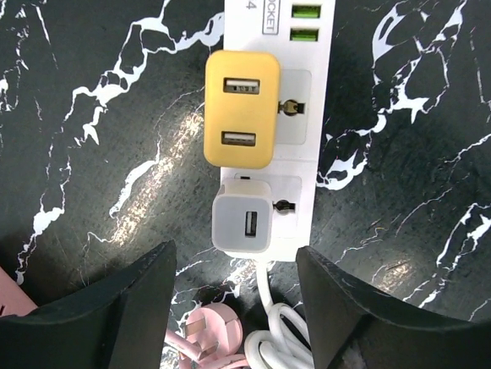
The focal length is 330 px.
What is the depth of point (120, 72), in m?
0.186
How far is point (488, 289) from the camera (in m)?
0.208
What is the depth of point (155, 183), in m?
0.204
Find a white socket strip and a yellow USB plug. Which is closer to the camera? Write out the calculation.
White socket strip: pixel (257, 24), depth ≈ 14.5 cm
Yellow USB plug: pixel (242, 79), depth ≈ 11.3 cm
Depths: 11.3 < 14.5
Closer to the camera: yellow USB plug
